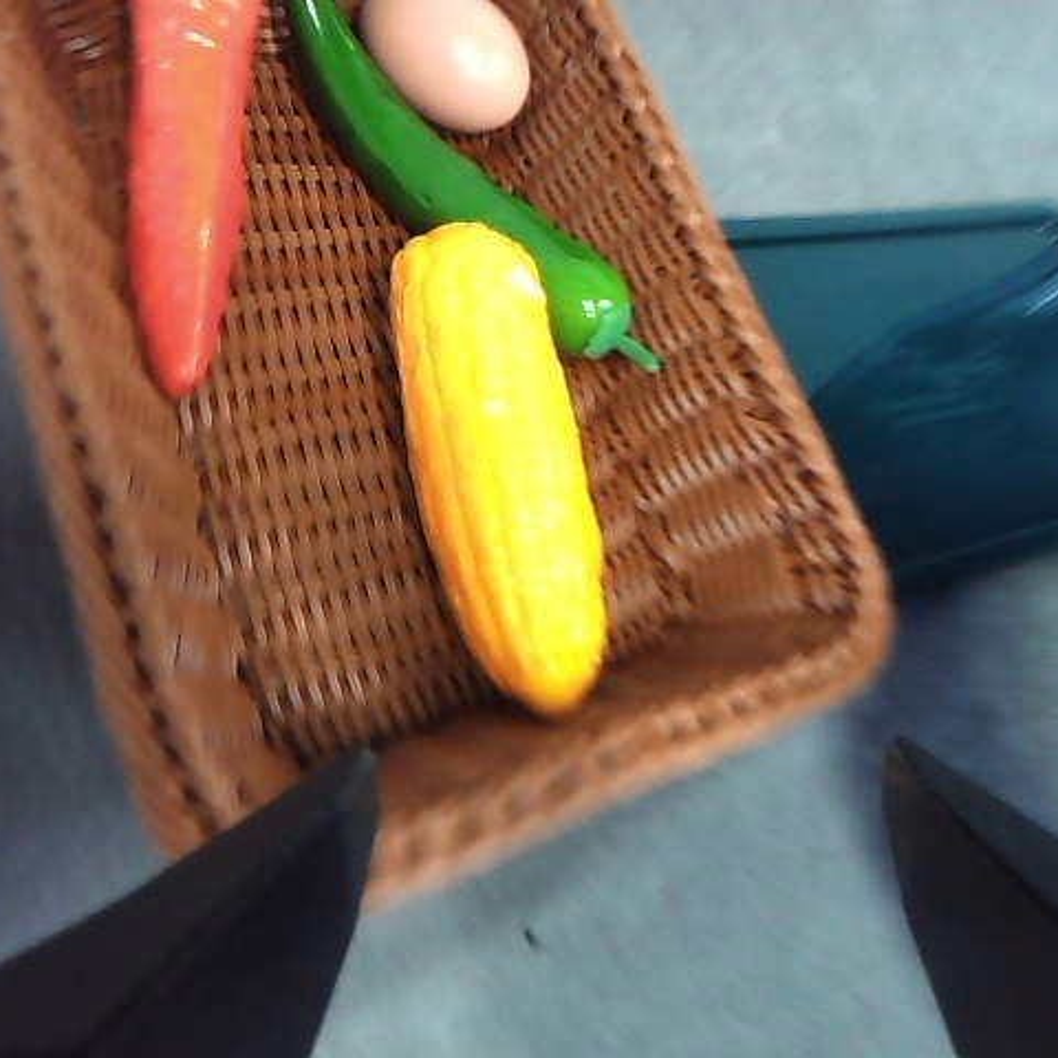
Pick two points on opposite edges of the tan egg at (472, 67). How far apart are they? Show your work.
Actual span ≈ 4.8 cm
Endpoints: (382, 67), (527, 67)
Apparent span = 527 − 382 = 145 px
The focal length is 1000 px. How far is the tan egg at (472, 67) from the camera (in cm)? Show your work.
Depth = focal length × actual span / apparent span = 1000 × 4.8 / 145 = 33.1 cm
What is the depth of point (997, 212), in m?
0.489
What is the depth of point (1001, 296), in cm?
46.5
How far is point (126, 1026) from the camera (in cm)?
7.3
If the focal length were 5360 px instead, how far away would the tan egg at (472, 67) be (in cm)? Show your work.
Depth = focal length × actual span / apparent span = 5360 × 4.8 / 145 = 177.4 cm
